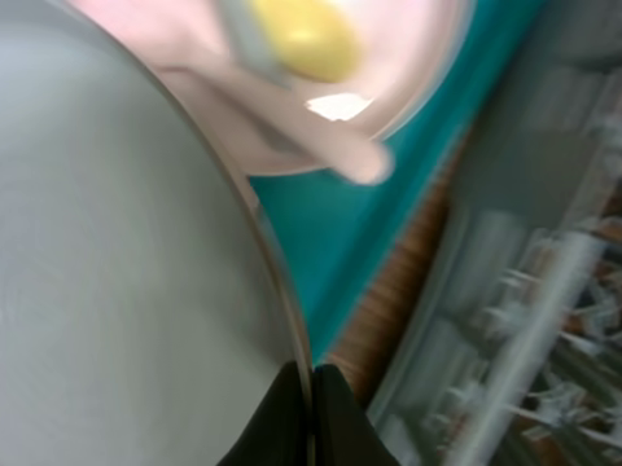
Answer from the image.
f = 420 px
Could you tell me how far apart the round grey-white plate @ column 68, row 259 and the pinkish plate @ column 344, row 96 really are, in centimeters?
14.0
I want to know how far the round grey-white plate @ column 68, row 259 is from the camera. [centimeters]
12.9
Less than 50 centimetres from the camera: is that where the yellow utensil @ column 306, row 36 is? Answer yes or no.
yes
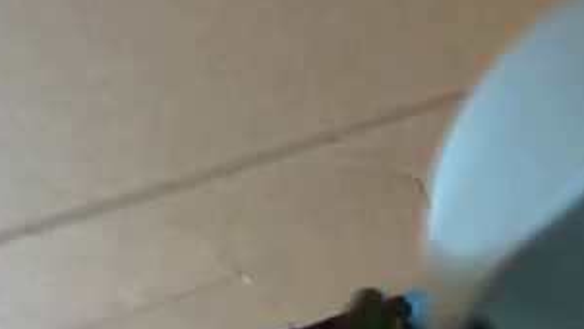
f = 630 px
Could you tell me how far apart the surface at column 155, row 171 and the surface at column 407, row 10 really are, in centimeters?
15.2
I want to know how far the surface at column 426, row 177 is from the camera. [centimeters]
38.3
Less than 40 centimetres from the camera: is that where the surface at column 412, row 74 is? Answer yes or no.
yes
